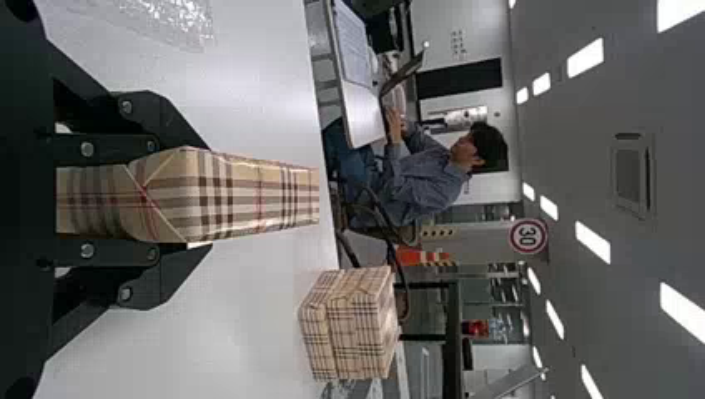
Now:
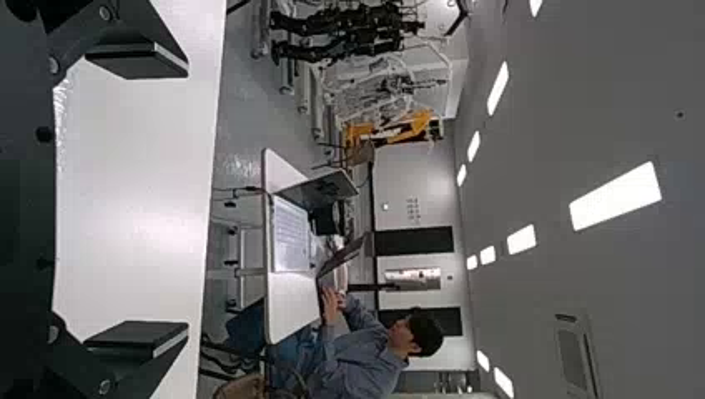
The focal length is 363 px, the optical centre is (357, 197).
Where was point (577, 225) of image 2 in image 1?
[663, 25]
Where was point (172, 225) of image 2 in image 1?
out of view
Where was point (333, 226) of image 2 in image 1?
[390, 41]
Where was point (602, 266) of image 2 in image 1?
[685, 71]
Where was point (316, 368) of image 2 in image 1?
[385, 183]
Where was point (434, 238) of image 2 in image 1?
[481, 74]
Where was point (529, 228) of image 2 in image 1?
[596, 43]
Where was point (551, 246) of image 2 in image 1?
[621, 61]
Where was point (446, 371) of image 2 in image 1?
[491, 204]
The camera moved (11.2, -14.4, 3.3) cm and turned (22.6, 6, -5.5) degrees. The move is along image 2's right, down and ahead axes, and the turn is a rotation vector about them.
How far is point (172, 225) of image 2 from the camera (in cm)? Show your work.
Same point in image 1: out of view, so can't triangulate
Depth ≈ 47.7 cm
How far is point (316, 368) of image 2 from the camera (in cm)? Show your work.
Same point in image 1: (385, 183)
Lens distortion: small
Corrected for the turn = (385, 183) rotated by (-22.6, -6, 5.5) degrees = (341, 333)
Parallax in y = 333 − 368 = -35 px
Pixels from centre = 333 − 197 = 136 px
Depth = (focal length × move down − pixels from centre × move ahead) / parallax = (363 × (-14.4) − 136 × 3.3) / (-35) = (-5227.2 − 448.8) / (-35) = -5676 / (-35) = 162.2 cm
